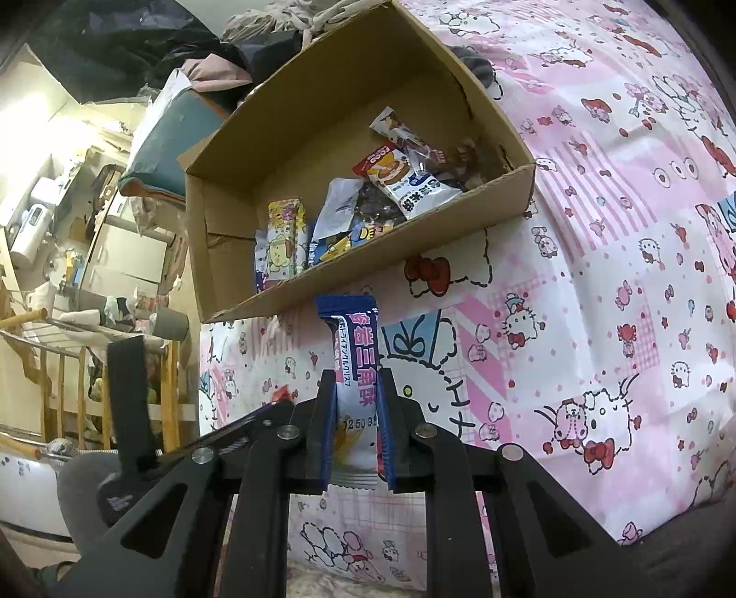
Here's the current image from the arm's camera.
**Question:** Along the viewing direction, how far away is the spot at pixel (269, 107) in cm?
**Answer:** 21.4

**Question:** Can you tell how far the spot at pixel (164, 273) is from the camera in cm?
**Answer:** 223.4

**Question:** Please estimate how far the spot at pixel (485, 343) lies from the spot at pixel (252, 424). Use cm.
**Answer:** 16.1

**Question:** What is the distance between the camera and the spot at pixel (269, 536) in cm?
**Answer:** 4.1

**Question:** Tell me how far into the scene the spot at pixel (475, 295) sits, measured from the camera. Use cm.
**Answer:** 19.5

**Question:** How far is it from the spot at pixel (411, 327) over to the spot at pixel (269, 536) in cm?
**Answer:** 19.1

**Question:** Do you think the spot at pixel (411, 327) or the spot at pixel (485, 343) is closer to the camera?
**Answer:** spot at pixel (485, 343)

